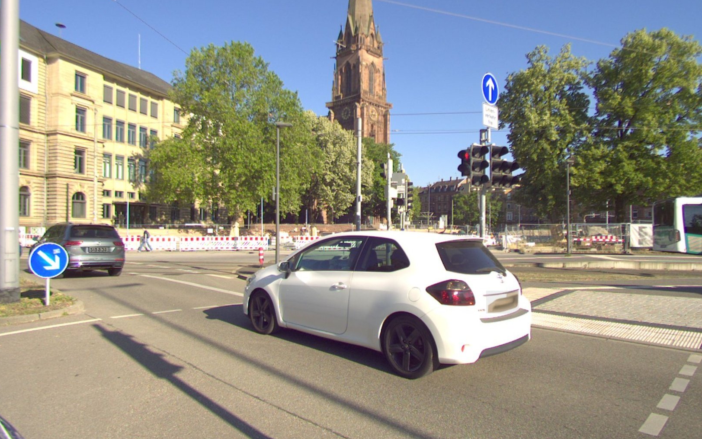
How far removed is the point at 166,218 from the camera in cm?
5970

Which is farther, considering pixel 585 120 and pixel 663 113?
pixel 585 120

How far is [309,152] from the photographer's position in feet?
155

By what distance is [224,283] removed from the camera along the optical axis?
12.4 meters

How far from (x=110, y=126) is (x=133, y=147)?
3994 millimetres

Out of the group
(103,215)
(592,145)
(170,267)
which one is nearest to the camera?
(170,267)

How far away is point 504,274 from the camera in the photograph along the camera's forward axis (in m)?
3.96

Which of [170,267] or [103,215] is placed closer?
[170,267]

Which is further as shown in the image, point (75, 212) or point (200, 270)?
point (75, 212)

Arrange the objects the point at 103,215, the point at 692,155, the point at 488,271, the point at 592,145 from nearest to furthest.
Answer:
the point at 488,271, the point at 692,155, the point at 592,145, the point at 103,215

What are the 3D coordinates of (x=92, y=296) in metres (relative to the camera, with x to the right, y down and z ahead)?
(-5.46, 1.59, 9.09)

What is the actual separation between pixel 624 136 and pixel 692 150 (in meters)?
6.34

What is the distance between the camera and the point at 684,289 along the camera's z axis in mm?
9757

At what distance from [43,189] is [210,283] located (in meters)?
44.3

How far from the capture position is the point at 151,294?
9762 millimetres

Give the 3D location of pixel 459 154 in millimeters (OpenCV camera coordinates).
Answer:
(2205, -1278, 8781)

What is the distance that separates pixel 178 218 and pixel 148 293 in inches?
2226

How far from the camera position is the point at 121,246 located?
12.8 meters

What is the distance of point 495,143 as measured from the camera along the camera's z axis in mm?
8351

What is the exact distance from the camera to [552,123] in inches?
1590

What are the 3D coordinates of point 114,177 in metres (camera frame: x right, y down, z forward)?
(-28.87, -4.94, 52.42)

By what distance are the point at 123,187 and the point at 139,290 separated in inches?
1954

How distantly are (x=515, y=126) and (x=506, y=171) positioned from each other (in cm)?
3889
